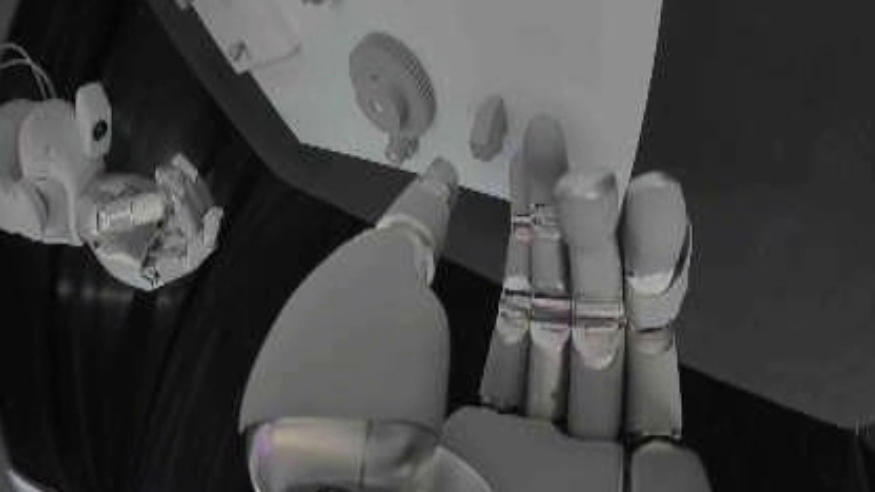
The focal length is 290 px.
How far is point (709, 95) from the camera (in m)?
0.089
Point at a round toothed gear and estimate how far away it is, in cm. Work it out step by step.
Position in the image: (392, 83)
Edges: (363, 37), (419, 136)
Apparent size = √((419 - 363)² + (136 - 37)²) = 114 px
Real size ≈ 6.0 cm
Depth = focal length · real size / apparent size = 290 · 6.0 / 114 = 15.3 cm
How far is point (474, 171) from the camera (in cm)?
19.7
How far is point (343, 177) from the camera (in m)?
0.367
